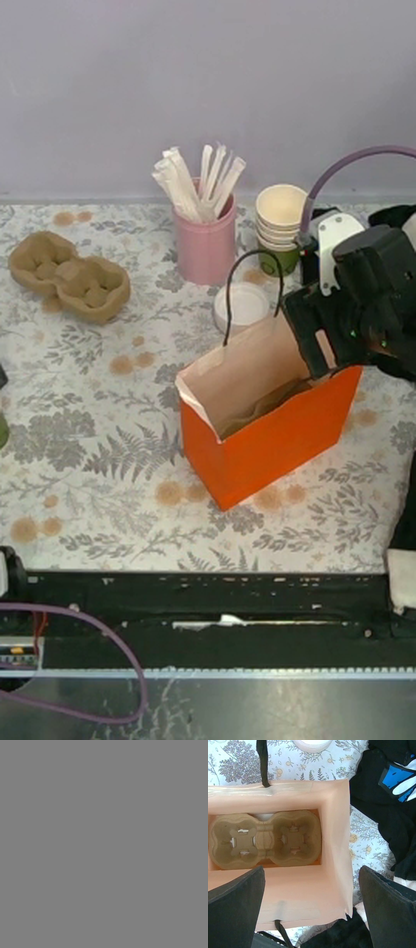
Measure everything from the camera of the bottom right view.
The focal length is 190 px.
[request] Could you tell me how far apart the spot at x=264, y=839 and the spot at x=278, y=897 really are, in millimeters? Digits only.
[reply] 170
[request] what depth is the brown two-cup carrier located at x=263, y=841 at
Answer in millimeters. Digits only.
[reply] 358
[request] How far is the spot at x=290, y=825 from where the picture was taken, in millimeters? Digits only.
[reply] 388
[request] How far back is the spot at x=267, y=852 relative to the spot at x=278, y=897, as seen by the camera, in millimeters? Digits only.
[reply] 149
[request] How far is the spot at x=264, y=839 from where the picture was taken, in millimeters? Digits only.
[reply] 358
